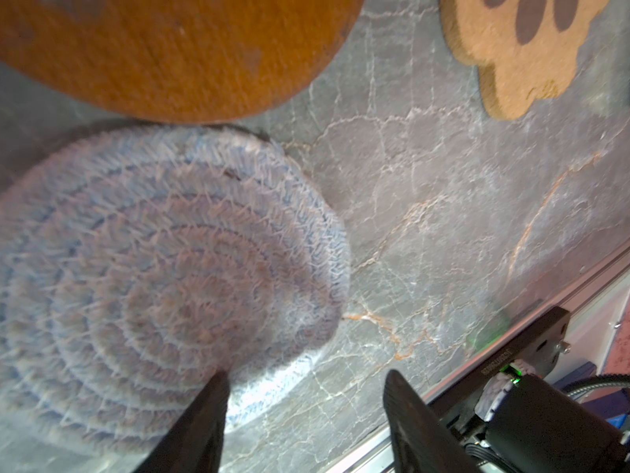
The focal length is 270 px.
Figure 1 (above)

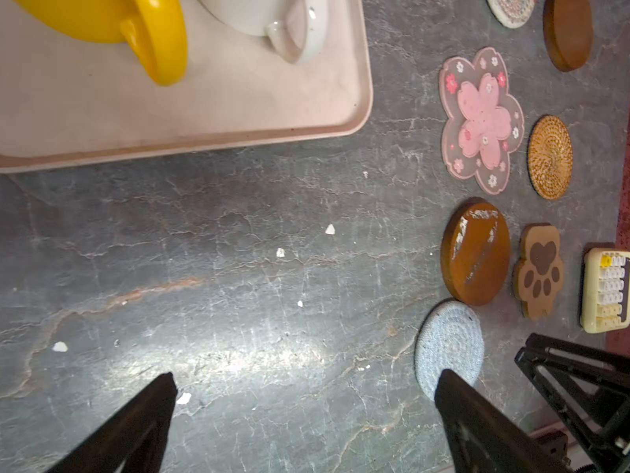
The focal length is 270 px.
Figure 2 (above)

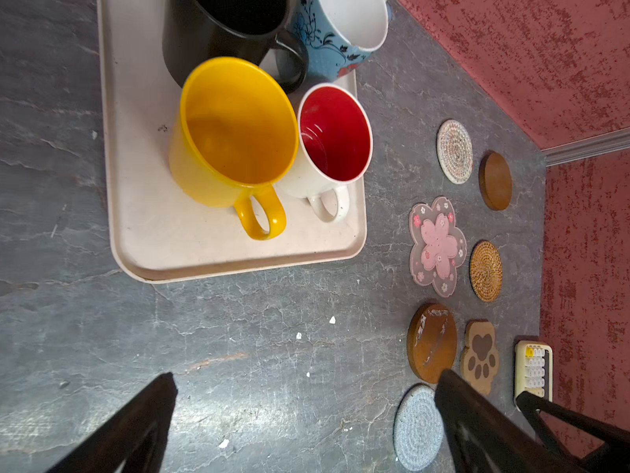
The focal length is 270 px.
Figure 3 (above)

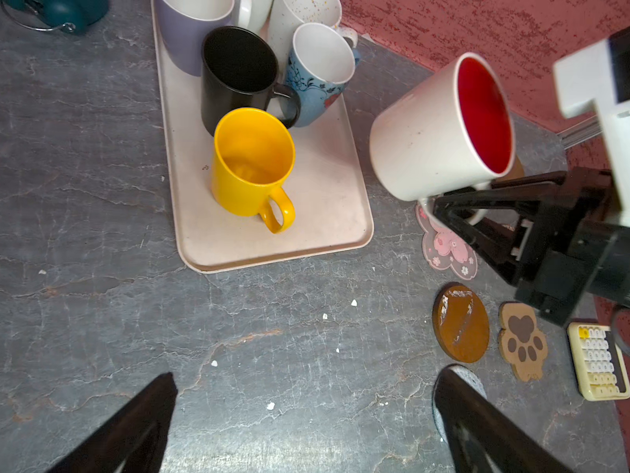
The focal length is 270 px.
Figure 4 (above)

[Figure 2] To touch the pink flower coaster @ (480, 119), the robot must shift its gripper 0.204m right, 0.061m up and 0.264m forward.
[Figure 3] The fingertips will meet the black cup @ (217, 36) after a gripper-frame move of 0.058m left, 0.119m up and 0.159m forward.
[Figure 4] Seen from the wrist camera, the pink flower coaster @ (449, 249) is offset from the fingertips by 0.255m right.
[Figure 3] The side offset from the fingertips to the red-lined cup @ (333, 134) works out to 0.034m right.
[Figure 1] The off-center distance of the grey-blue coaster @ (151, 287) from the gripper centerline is 0.044m left.
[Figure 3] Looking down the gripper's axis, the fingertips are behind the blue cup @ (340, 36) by 0.199m.
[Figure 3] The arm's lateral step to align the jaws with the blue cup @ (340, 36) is 0.031m right.
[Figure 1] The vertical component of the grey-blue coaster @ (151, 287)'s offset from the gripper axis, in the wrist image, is 0.040m up.
